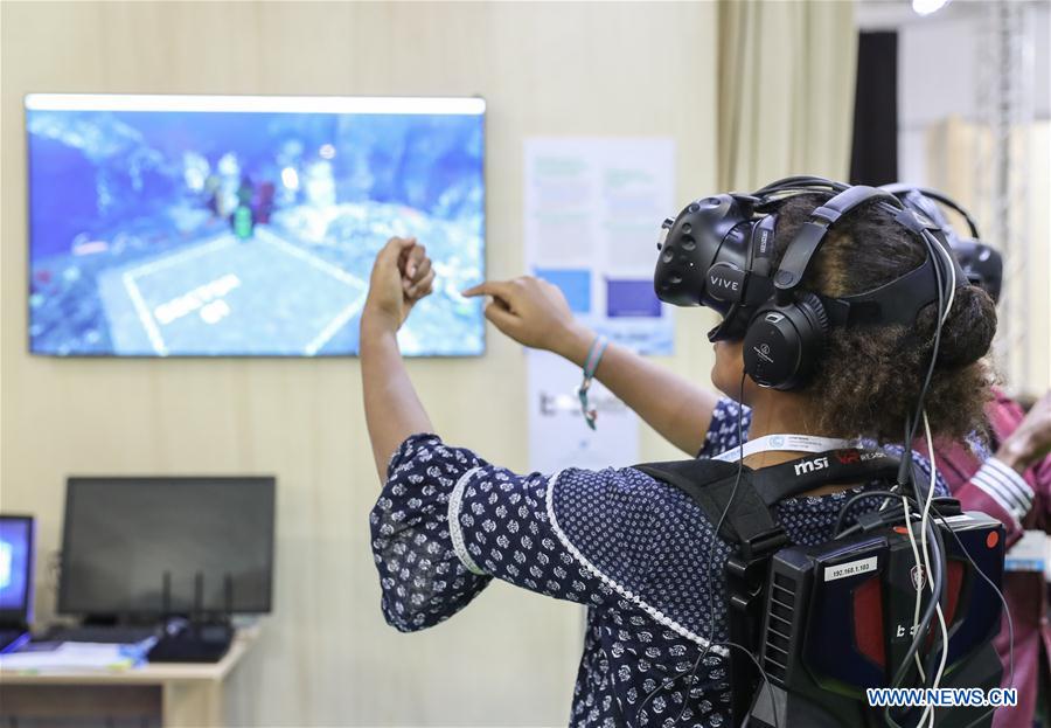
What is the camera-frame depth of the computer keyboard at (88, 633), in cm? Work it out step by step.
Edge pixels: (44, 632), (157, 635)
True size across the view ≈ 29.4 cm
Size in pixels = √((157 − 44)² + (635 − 632)²) = 113 px
Focal length ≈ 920 px
Depth = focal length × true size ÷ size in pixels = 920 × 29.4 ÷ 113 = 239.4 cm
